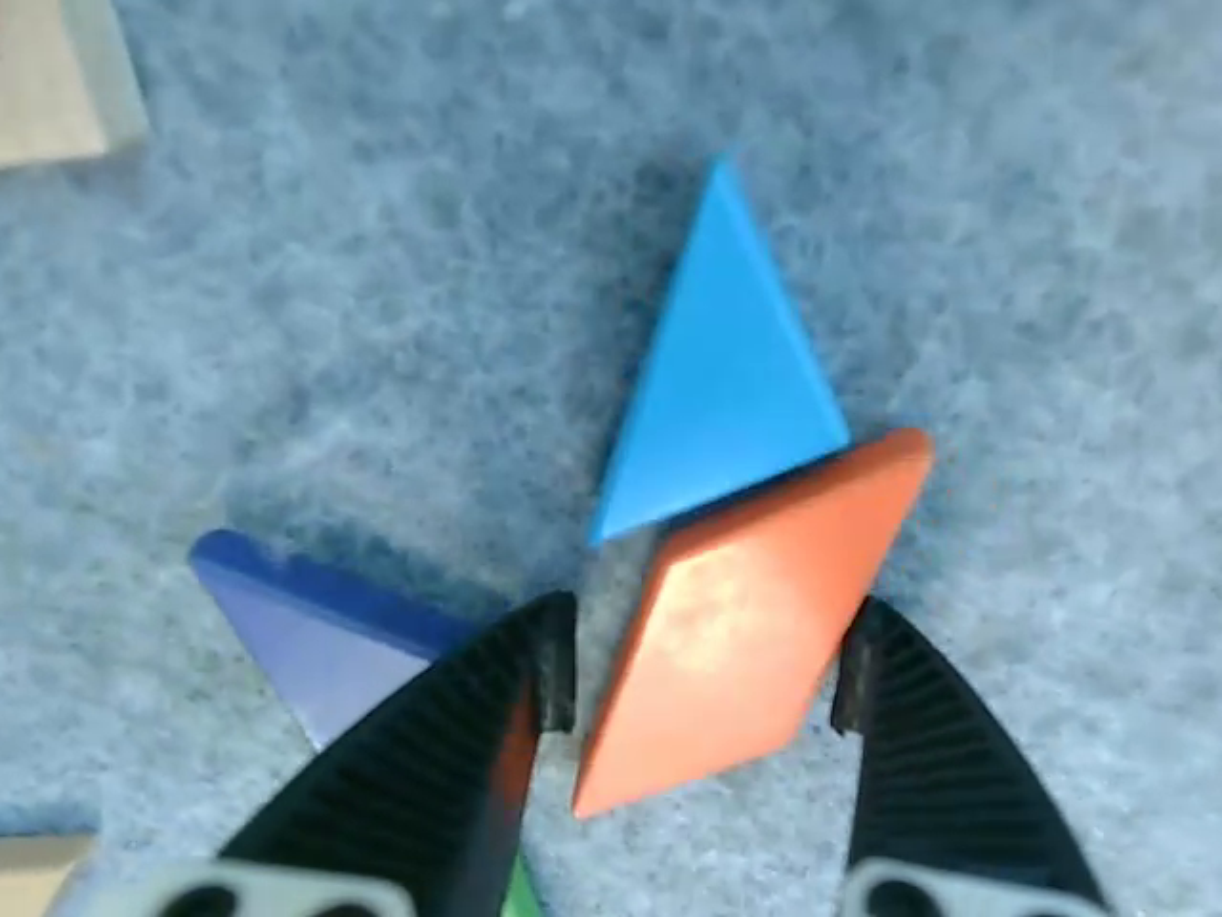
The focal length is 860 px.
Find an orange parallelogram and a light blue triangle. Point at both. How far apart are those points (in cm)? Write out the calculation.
Orange parallelogram: pixel (757, 587), depth ≈ 10.8 cm
Light blue triangle: pixel (732, 409), depth ≈ 9.8 cm
Offset across the image ≈ 2.2 cm
Depth offset = 10.8 - 9.8 = 1.0 cm
Straight-line distance = √(offset across the image² + depth offset²) = √(2.2² + 1.0²) = 2.4 cm
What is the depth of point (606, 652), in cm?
12.5
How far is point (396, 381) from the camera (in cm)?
10.9
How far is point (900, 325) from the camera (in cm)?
10.1
